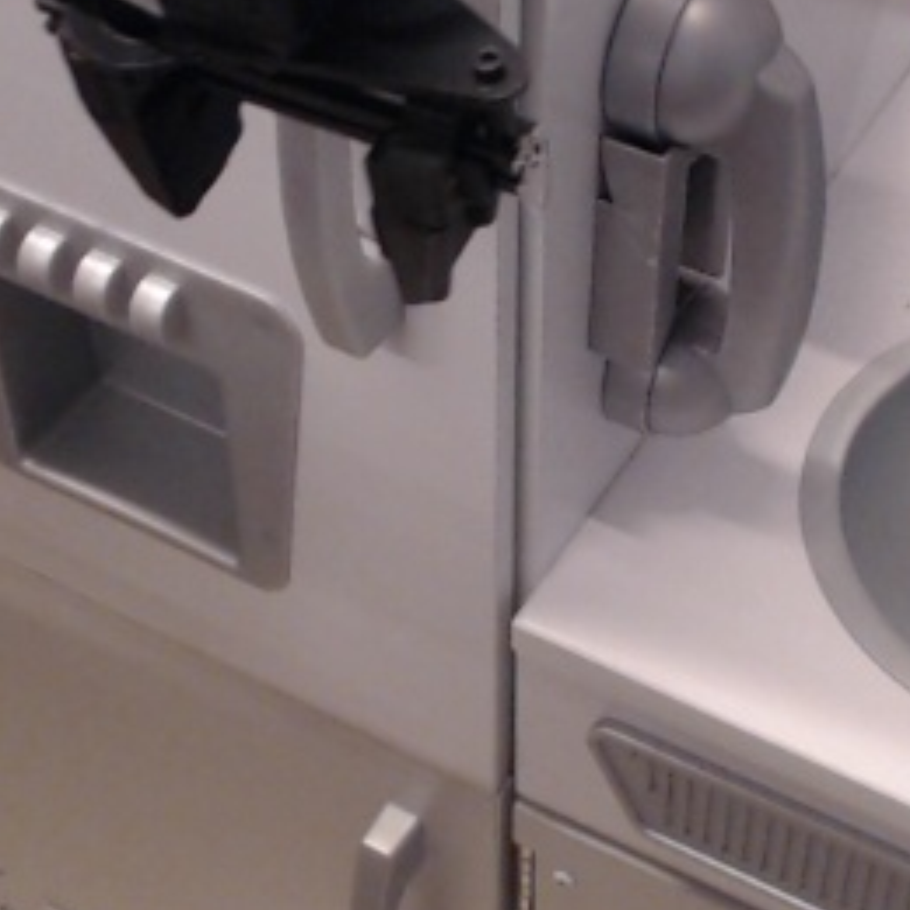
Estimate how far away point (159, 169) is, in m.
0.415
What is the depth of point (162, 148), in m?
0.414
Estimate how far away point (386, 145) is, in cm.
37.6
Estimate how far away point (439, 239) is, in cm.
38.4
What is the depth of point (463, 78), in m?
0.359
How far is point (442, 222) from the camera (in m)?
0.380
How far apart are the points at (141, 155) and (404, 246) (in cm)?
5.9
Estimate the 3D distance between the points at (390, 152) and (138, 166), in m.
0.071
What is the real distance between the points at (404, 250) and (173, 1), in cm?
6.3
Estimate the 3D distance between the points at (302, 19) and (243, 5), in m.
0.011
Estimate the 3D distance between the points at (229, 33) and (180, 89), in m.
0.052
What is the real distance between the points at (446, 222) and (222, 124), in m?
0.075
